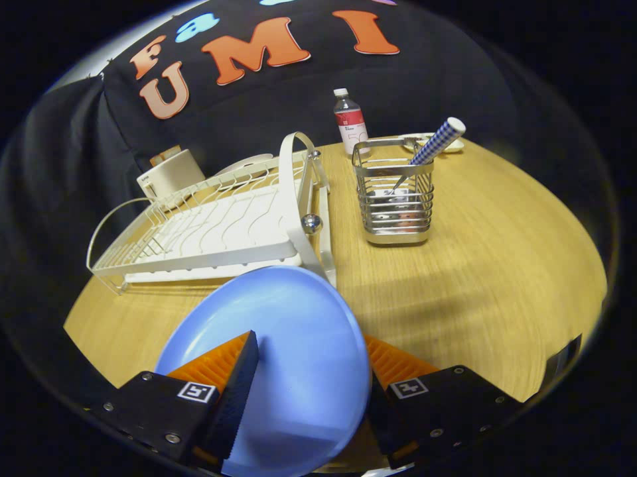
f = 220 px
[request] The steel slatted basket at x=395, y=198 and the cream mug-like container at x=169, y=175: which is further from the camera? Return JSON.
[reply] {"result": "cream mug-like container"}
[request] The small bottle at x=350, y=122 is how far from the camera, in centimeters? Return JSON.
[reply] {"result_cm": 37.2}
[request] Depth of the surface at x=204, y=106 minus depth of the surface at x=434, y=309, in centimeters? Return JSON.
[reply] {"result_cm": 41.4}
